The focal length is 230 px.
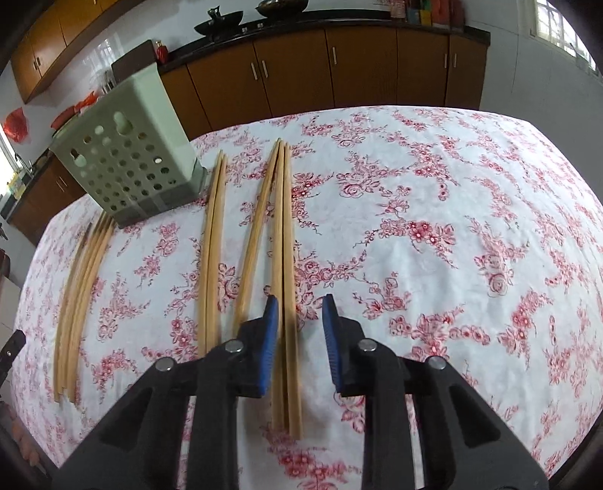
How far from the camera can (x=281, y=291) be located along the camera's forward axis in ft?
0.48

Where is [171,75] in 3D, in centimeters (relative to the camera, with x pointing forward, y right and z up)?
(86.6, -71.4, 94.3)

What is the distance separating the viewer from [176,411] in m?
0.05

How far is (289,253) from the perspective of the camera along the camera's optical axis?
0.519ft

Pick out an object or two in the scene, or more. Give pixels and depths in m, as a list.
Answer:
- perforated green utensil holder [128, 158]: 0.159 m
- floral tablecloth [452, 226]: 0.154 m

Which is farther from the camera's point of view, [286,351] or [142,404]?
[286,351]

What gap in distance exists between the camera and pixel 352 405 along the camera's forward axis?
0.10 m

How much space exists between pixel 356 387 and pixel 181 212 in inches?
8.63

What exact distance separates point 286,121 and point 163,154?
18.1 cm

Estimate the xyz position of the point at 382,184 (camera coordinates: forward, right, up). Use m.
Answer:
(0.191, 0.072, 0.054)

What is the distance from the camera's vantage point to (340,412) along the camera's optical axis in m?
0.10

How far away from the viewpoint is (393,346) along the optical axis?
0.12 metres

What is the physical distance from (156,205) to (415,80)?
1.54 m

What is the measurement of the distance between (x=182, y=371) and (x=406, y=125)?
0.33 m

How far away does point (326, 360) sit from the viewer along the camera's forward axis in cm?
11.9

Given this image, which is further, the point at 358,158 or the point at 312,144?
the point at 312,144

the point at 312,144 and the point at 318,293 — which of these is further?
the point at 312,144

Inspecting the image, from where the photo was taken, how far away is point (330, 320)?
0.10 metres
